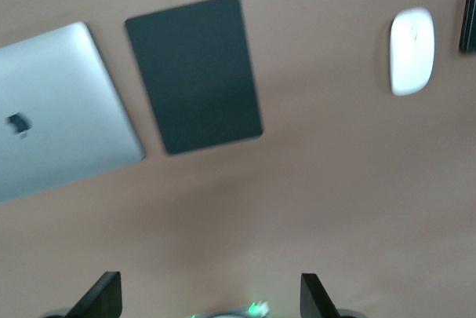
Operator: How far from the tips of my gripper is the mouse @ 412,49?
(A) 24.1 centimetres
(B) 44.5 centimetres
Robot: (B)
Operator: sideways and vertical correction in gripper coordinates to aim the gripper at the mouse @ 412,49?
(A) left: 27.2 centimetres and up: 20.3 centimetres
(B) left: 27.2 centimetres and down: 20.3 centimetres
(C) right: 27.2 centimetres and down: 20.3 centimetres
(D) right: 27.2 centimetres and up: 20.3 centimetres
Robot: (D)
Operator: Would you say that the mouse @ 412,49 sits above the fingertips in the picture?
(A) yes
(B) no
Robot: (A)
